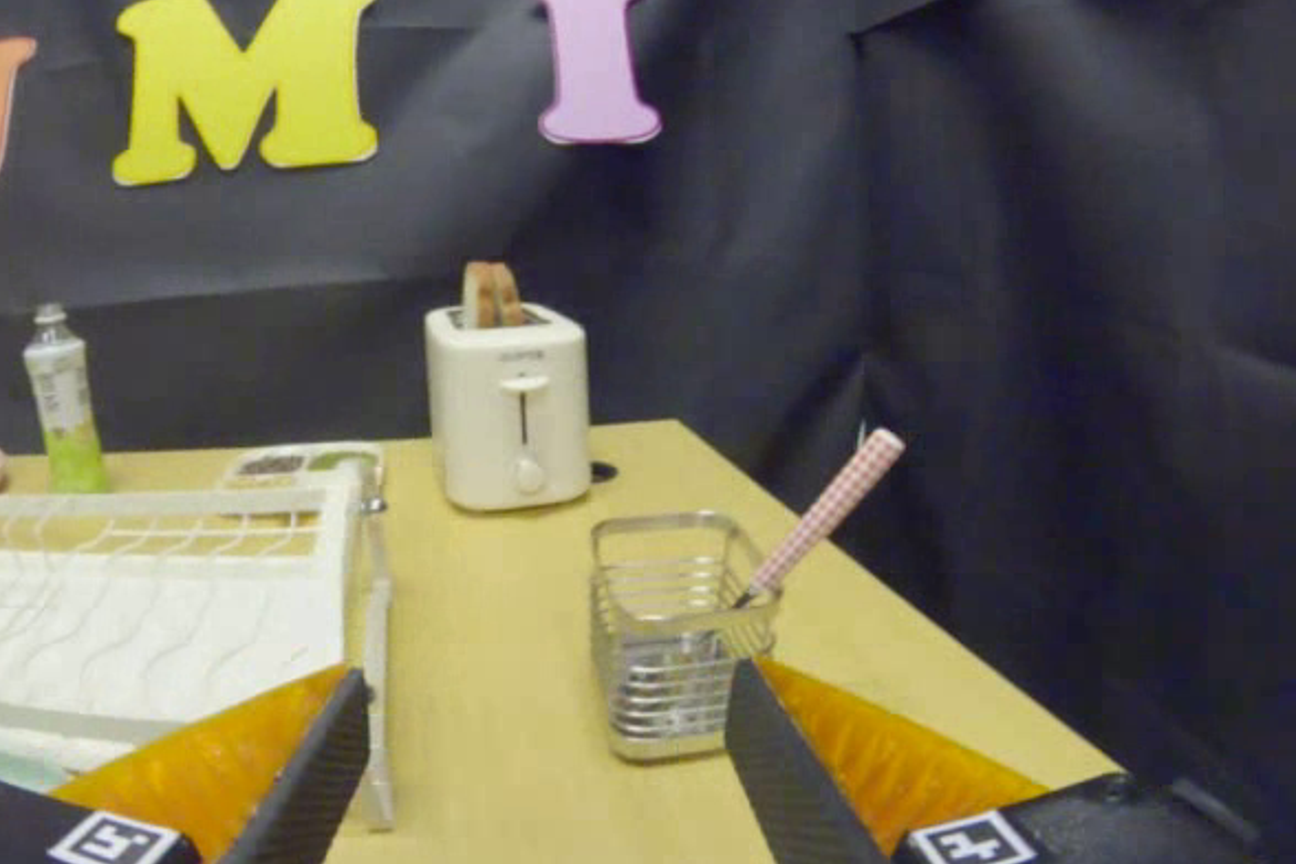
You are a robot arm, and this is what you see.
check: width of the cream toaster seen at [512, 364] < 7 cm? No.
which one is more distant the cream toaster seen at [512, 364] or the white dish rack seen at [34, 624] The cream toaster.
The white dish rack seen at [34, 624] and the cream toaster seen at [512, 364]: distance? Roughly 417 mm.
